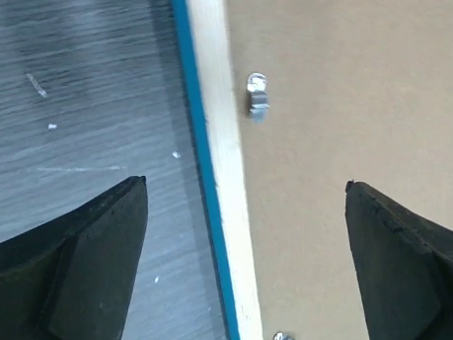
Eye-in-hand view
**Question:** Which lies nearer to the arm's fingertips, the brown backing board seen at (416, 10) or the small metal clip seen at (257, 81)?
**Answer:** small metal clip

